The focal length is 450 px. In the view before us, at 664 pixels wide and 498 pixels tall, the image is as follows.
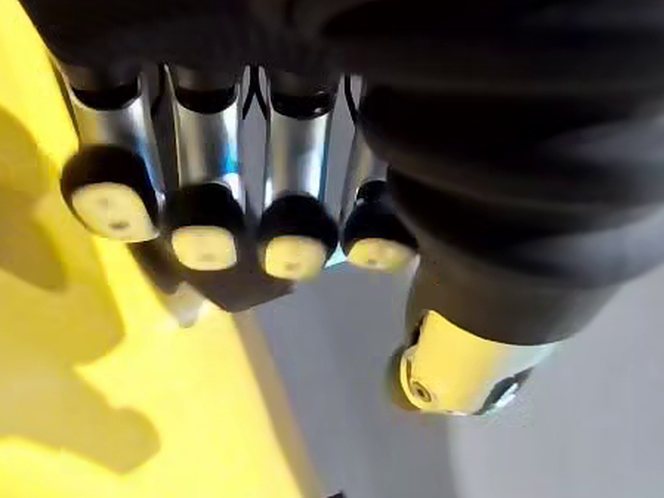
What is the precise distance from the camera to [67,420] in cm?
9.4

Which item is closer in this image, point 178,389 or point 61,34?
point 61,34

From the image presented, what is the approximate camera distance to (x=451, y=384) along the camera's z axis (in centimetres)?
8.3

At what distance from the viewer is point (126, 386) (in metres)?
0.131

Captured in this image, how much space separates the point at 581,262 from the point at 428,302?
0.079 ft

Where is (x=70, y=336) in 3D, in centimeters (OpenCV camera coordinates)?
(-6.6, 2.2, 10.7)

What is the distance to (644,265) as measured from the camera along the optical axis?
6.7 centimetres

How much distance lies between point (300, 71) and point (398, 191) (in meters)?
0.025

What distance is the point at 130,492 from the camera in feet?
0.355

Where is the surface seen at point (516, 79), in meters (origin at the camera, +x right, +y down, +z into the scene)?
(0.020, -0.018, 0.051)

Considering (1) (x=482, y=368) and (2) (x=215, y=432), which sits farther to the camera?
(2) (x=215, y=432)

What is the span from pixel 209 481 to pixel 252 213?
110 millimetres

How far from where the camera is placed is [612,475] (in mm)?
676

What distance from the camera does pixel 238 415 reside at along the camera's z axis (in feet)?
0.823

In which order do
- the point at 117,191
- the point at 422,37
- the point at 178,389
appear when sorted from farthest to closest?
the point at 178,389 > the point at 117,191 > the point at 422,37

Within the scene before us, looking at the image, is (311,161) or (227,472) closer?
(311,161)

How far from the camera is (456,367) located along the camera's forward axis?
0.079 metres

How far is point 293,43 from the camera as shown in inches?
2.70

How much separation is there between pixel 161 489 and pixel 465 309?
110 millimetres

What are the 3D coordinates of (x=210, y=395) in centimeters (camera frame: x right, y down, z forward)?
(-6.0, 7.3, 21.3)

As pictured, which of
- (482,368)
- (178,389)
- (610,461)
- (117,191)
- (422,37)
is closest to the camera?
(422,37)

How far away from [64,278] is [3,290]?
0.083 feet

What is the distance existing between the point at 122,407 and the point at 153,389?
3.0 cm
